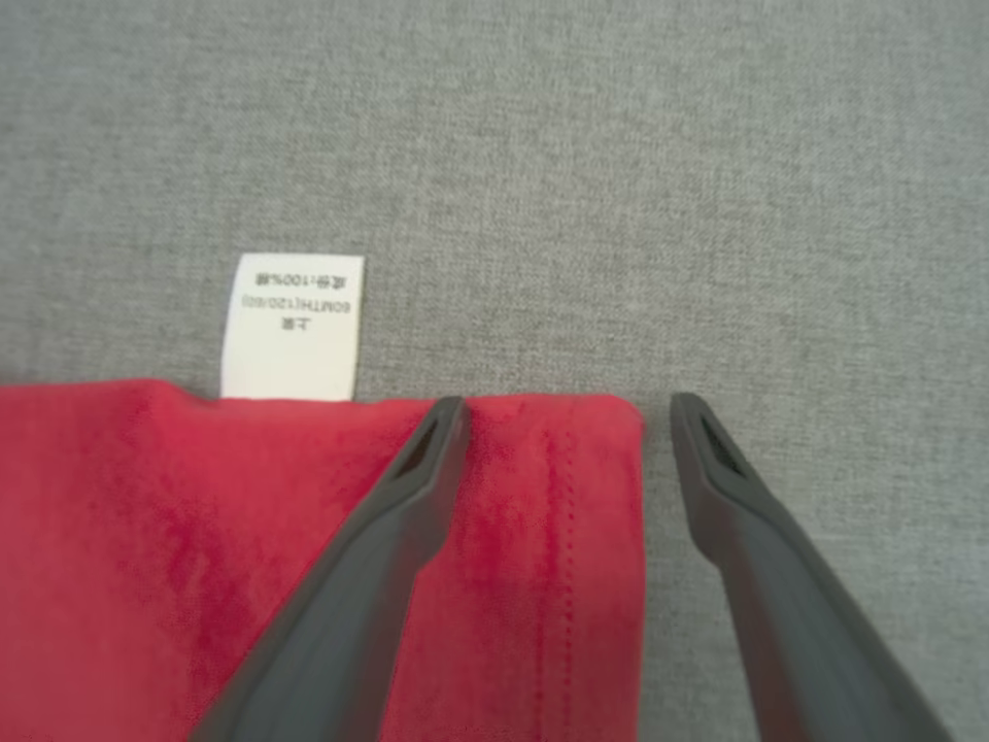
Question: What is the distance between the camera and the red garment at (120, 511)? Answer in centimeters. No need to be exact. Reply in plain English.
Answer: The z-distance from the camera to the red garment at (120, 511) is 9 centimeters.

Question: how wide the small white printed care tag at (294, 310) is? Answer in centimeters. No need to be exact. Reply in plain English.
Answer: In reality, the small white printed care tag at (294, 310) is 3 centimeters wide.

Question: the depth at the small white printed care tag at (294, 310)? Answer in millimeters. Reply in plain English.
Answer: Relative to the camera, the small white printed care tag at (294, 310) sits at a depth of 107 millimeters.

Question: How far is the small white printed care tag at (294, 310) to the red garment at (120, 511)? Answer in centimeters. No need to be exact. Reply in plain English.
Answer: The distance separating the small white printed care tag at (294, 310) and the red garment at (120, 511) is roughly 5 centimeters.

